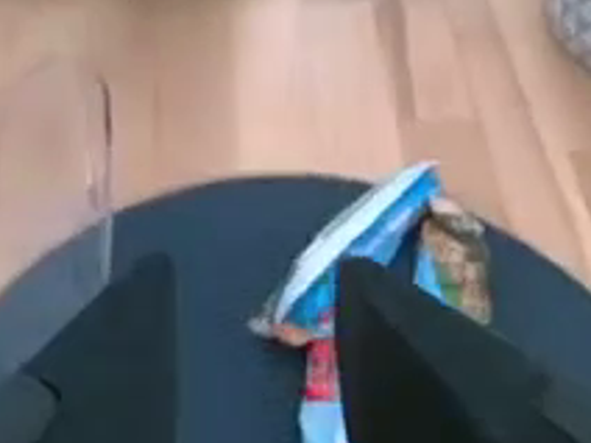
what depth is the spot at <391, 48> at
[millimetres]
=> 601
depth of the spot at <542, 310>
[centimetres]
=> 49.2
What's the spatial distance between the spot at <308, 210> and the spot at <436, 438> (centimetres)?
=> 43.6
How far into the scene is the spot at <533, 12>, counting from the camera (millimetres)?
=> 626
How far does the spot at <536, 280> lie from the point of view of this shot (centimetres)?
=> 50.3
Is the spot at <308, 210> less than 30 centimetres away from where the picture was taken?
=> Nope.
